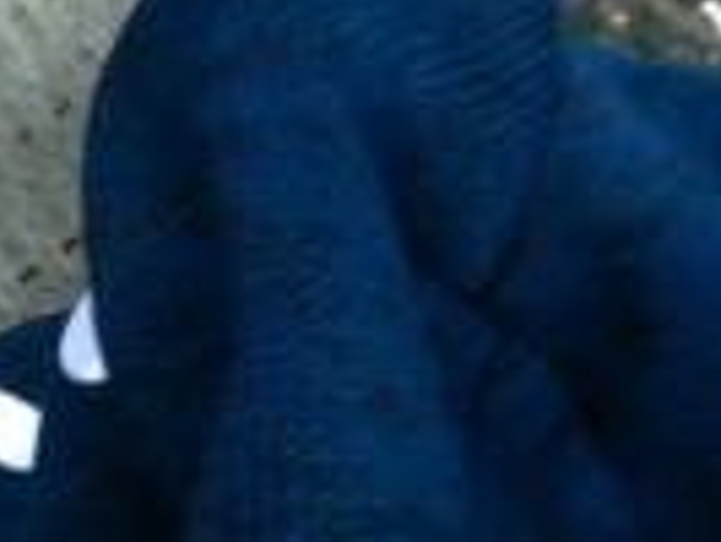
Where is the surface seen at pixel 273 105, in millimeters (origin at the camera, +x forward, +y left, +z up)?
(122, 9, 17)

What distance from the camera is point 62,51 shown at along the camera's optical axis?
23.8cm

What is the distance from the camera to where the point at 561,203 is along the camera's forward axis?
13.2 centimetres

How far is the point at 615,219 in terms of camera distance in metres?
0.131

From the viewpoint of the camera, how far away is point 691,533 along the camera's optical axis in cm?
13.0

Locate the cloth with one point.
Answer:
(376, 382)

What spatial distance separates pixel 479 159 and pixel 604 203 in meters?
0.015

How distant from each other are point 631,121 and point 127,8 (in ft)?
0.458

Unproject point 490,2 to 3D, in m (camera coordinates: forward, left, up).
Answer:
(0.129, -0.014, 0.029)

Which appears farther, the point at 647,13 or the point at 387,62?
the point at 647,13

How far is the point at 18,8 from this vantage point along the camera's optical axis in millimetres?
240

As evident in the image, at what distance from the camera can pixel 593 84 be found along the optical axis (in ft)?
0.436

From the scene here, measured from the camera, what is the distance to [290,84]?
0.123m

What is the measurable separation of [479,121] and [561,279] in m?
0.020

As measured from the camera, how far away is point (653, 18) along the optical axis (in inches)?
7.58

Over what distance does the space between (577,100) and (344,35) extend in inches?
1.06

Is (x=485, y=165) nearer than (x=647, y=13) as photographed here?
Yes
